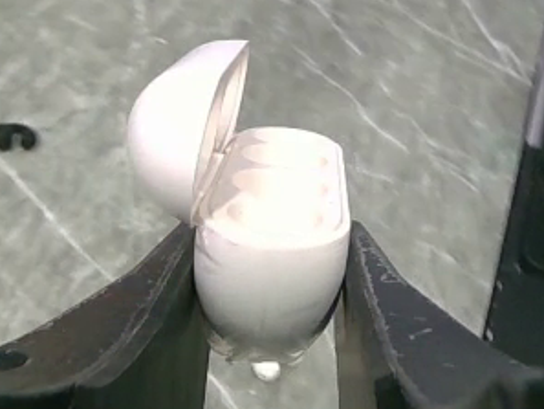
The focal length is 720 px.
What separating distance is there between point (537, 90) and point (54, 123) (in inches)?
14.48

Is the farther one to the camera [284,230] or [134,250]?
[134,250]

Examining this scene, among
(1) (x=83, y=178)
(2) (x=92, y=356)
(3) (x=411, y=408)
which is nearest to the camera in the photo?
(3) (x=411, y=408)

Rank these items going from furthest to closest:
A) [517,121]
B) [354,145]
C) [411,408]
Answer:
[517,121]
[354,145]
[411,408]

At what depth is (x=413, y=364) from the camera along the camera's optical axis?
0.078 metres

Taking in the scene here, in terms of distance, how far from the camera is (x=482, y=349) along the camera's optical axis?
8.4cm

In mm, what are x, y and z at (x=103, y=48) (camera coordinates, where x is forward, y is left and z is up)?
(523, 123, 114)

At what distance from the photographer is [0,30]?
1.704 feet

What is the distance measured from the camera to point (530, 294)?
433 millimetres

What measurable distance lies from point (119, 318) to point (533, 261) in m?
0.394

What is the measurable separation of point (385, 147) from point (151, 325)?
0.423m

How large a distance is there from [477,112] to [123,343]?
493mm

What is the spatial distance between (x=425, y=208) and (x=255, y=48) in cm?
18.5

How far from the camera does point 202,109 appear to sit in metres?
0.108

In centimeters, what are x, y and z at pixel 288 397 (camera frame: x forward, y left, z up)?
(37.5, -0.9, -9.8)

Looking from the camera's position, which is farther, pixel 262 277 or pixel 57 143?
pixel 57 143

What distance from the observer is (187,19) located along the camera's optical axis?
559 millimetres

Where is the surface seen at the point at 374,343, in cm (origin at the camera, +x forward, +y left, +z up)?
(8.6, -1.2, -1.6)

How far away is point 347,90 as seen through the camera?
20.94 inches

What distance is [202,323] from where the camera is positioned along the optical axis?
12.6cm

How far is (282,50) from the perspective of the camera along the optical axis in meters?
0.551

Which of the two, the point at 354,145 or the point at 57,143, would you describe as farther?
the point at 354,145

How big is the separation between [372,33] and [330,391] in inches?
12.47
